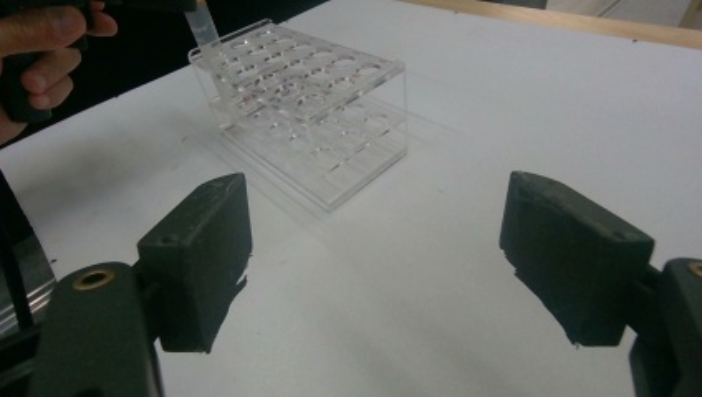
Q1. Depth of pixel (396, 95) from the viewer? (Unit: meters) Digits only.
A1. 0.334

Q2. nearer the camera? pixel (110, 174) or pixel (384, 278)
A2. pixel (384, 278)

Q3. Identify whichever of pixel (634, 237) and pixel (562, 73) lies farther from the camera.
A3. pixel (562, 73)

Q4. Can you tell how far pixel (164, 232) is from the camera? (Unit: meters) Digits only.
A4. 0.071

